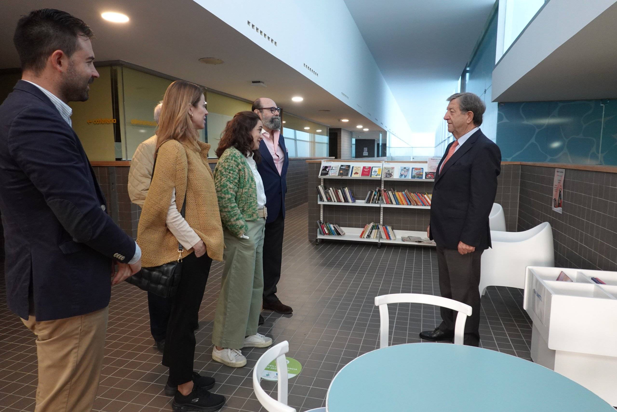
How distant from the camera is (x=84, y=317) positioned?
1.34 meters

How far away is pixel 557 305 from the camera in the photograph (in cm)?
212

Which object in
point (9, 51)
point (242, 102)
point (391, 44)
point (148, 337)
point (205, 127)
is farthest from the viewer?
point (391, 44)

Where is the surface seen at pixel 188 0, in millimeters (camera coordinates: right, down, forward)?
(-991, -1695, 3250)

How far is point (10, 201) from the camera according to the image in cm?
122

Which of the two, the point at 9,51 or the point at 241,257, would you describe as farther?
the point at 9,51

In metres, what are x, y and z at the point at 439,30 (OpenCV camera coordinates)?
(3.27, -4.38, 9.80)

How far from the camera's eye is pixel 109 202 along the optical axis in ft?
15.8

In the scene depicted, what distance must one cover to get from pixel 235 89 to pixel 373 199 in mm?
3555

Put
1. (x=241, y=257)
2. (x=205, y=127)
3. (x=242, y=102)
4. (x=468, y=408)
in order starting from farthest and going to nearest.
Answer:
(x=242, y=102), (x=205, y=127), (x=241, y=257), (x=468, y=408)

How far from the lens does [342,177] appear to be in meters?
6.07

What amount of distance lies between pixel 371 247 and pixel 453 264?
3377mm

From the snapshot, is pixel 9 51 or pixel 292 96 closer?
pixel 9 51

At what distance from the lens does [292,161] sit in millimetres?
10273

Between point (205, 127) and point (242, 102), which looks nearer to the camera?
point (205, 127)

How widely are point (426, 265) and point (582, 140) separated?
4572 mm

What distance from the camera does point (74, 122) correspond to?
580 cm

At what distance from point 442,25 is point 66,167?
10.1 meters

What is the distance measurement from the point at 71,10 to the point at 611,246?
15.4 ft

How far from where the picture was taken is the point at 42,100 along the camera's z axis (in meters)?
1.22

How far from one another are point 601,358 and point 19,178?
2782mm

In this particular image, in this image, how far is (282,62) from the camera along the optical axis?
211 inches

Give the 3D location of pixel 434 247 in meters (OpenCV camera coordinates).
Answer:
(1.87, 0.62, 5.82)
